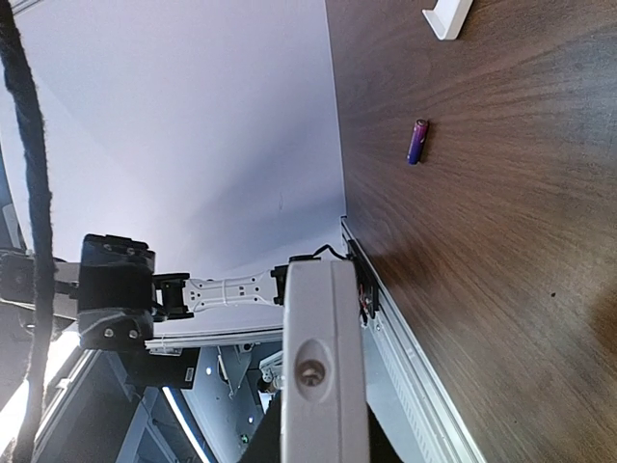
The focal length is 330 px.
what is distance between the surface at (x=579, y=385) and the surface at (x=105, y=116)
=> 88.5 cm.
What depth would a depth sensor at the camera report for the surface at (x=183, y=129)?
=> 66.6 cm.
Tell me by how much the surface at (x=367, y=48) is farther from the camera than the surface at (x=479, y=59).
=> 20.1 cm.
